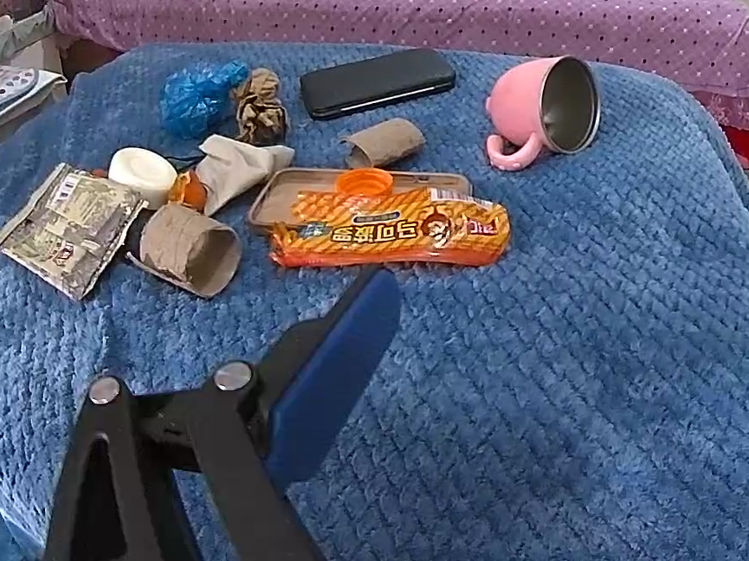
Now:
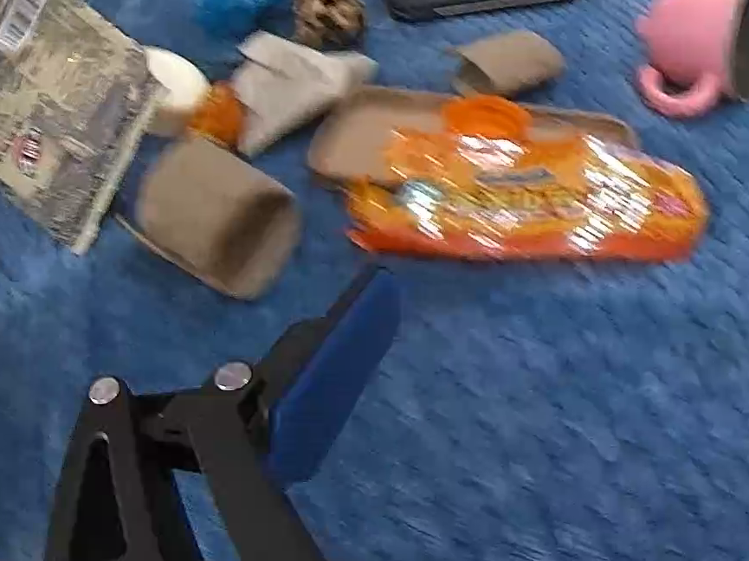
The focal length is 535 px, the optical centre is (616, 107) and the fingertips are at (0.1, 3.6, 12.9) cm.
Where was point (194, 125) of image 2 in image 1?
[172, 199]
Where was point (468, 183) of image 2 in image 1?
[347, 223]
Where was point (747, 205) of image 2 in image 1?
[551, 227]
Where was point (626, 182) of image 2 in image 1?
[450, 215]
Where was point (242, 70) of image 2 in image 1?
[200, 162]
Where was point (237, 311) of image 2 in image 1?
[202, 305]
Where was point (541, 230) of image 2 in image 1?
[390, 248]
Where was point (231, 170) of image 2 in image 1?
[198, 220]
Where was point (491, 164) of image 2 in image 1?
[364, 211]
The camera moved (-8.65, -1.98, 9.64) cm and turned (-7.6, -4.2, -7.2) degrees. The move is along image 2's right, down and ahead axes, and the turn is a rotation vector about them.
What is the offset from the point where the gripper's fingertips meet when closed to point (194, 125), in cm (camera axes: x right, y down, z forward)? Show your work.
In image 1: (172, 199)
Lens distortion: too large to triangulate
Depth ≈ 19.0 cm
Right of the camera ≈ -19.5 cm
Down from the camera ≈ 0.8 cm
From the fingertips = (right, down, depth) − fingertips = (-19.5, 0.8, 19.0) − (0.1, 3.6, 12.9) = (-19.6, -2.8, 6.1) cm
Is that point where the fingertips would close? no
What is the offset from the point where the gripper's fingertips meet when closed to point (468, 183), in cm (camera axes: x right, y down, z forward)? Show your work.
In image 1: (347, 223)
Lens distortion: too large to triangulate
Depth ≈ 20.6 cm
Right of the camera ≈ -5.9 cm
Down from the camera ≈ 3.0 cm
From the fingertips = (right, down, depth) − fingertips = (-5.9, 3.0, 20.6) − (0.1, 3.6, 12.9) = (-6.0, -0.6, 7.7) cm
Is that point where the fingertips would close? no
